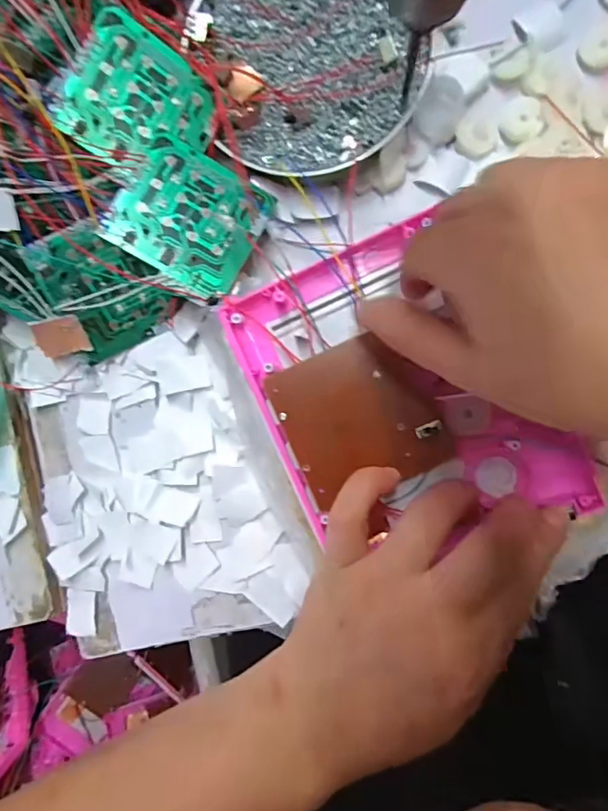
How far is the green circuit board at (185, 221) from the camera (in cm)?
26.9
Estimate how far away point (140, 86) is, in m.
0.261
